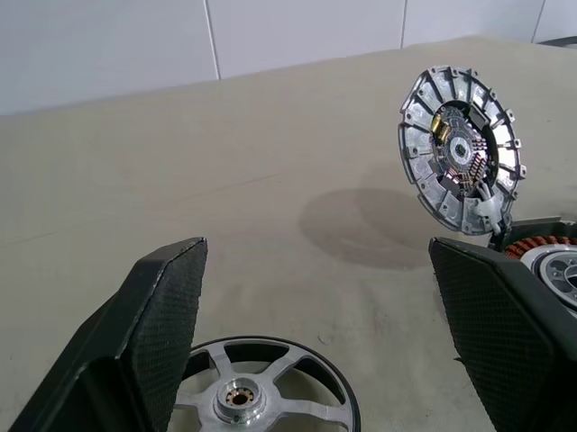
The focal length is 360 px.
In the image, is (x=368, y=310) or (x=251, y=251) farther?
(x=251, y=251)

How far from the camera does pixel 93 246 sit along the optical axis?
0.772ft

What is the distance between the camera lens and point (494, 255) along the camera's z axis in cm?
8.0

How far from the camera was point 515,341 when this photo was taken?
2.56 inches

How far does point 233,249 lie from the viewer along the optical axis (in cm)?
22.5

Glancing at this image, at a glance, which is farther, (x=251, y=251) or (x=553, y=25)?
(x=553, y=25)

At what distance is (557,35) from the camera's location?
84.5 cm

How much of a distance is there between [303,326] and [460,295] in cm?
10.1

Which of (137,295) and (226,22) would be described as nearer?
(137,295)

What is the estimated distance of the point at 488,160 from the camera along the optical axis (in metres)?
0.201

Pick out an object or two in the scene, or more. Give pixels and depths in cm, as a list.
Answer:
- spoked rotor (243,395): 12.1 cm

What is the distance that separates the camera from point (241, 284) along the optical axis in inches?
7.85

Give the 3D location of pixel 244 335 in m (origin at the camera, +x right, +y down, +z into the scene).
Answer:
(-0.023, 0.062, 0.171)

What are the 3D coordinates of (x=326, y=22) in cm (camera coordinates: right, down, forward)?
(6.4, -34.0, 64.3)

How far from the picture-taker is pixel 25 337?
0.175 m

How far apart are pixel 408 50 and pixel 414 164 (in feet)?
2.061

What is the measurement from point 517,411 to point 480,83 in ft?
0.618

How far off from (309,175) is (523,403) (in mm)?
249
